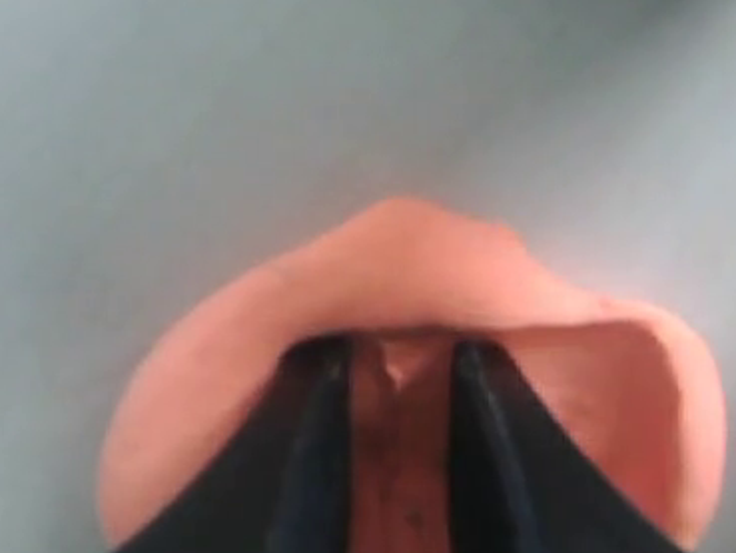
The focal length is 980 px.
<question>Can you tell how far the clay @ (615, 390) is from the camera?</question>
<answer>12 cm.</answer>
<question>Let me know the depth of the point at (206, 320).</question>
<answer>11 cm.</answer>
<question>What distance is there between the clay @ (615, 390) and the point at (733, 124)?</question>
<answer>4 cm.</answer>
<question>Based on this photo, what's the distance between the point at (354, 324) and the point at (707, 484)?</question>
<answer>4 cm.</answer>
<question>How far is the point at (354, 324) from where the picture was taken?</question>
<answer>11 cm.</answer>
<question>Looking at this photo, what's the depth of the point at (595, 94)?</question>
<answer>13 cm.</answer>
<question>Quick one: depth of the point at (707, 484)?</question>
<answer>12 cm.</answer>
